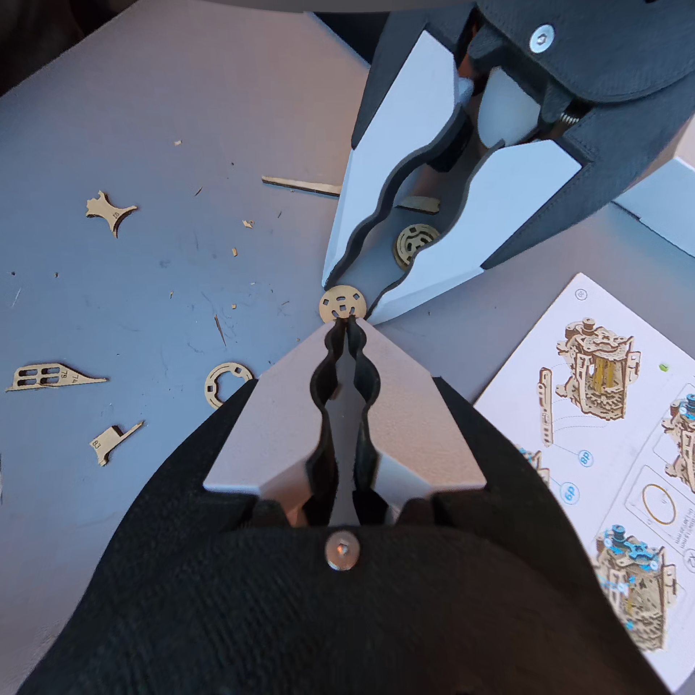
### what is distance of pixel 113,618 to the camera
45 millimetres

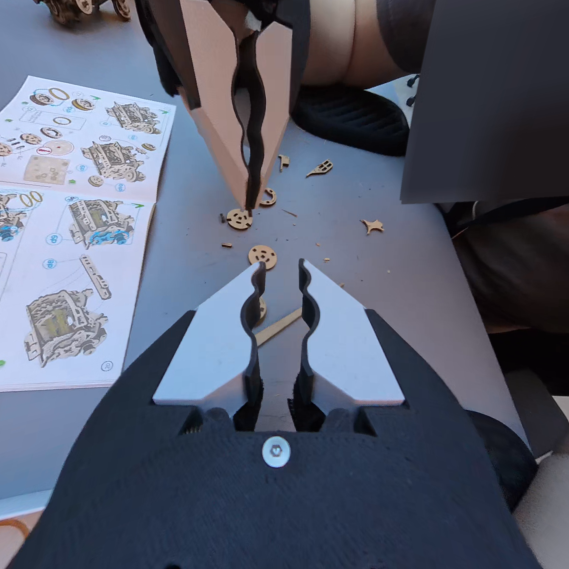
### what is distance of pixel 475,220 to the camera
265 millimetres

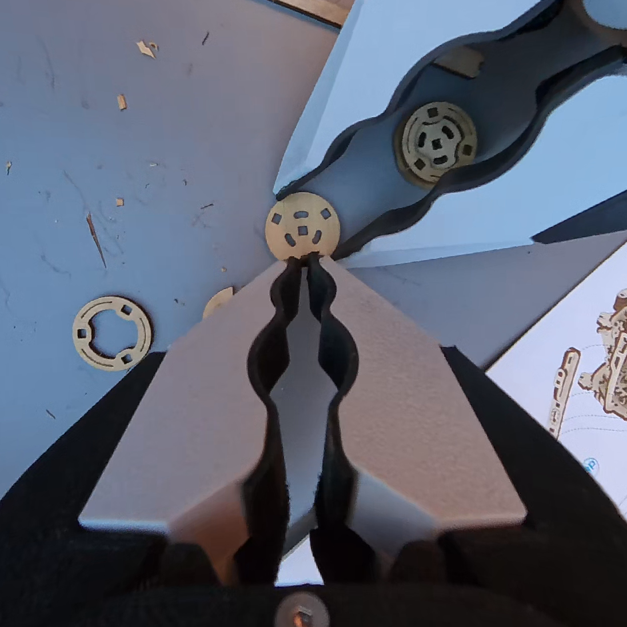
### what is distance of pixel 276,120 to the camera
152 millimetres

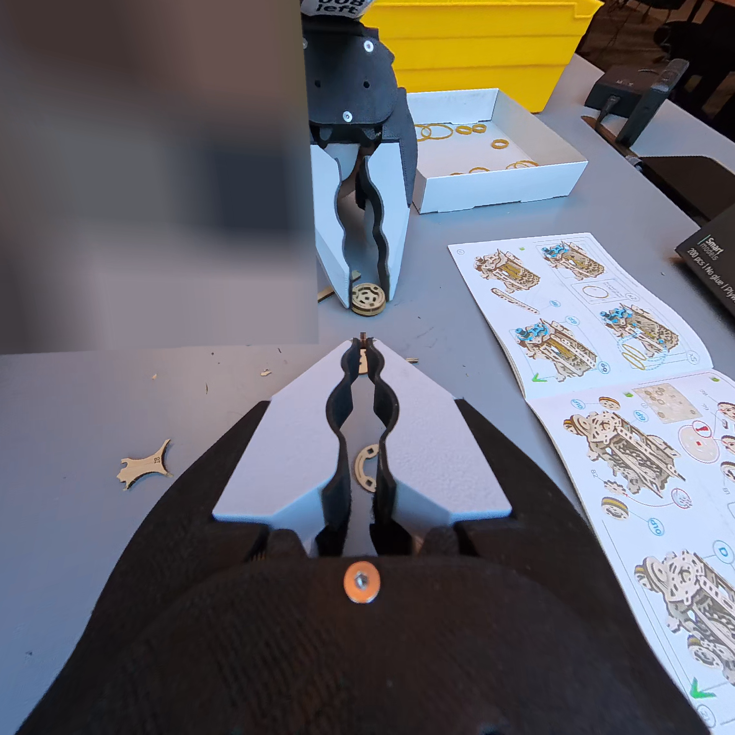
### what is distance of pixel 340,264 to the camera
206 millimetres

